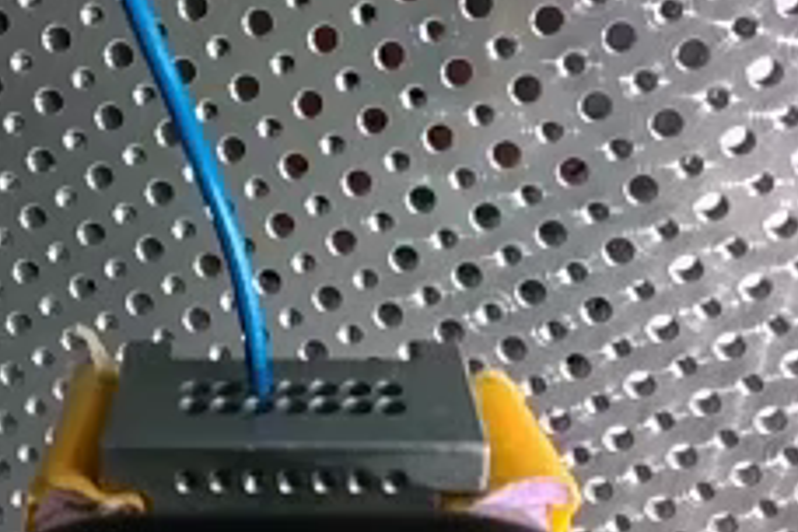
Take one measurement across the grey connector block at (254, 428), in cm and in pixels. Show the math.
Physical span ≈ 4.0 cm
Edge pixels: (106, 428), (481, 428)
Span in the image = 481 - 106 = 375 px
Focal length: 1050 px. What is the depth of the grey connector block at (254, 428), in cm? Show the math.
Distance = focal length × physical span / span in the image = 1050 × 4.0 / 375 = 11.2 cm
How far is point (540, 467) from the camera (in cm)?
11.6
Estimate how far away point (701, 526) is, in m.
0.342
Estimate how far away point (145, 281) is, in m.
0.348
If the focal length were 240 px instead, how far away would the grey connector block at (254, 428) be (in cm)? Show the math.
Distance = focal length × physical span / span in the image = 240 × 4.0 / 375 = 2.6 cm
